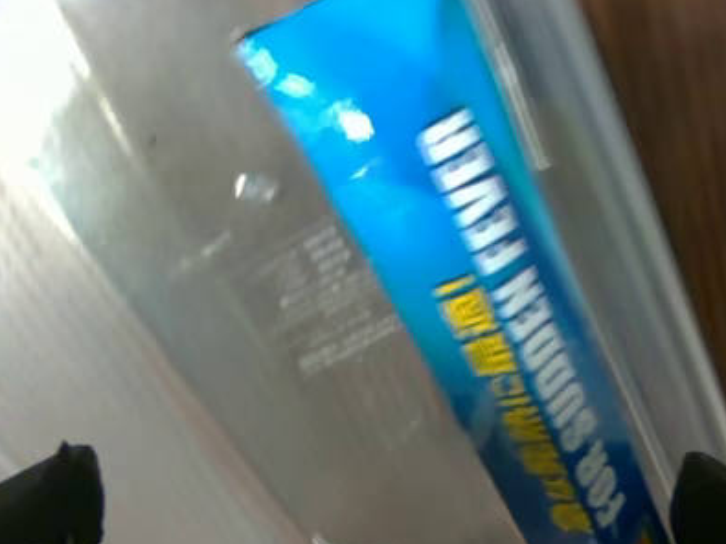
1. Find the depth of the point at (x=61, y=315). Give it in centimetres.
about 18.5 cm
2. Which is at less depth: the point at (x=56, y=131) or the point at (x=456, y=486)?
the point at (x=56, y=131)
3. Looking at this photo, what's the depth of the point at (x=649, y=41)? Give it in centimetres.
about 15.8 cm
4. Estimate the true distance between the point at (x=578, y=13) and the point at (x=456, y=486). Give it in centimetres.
about 15.5 cm
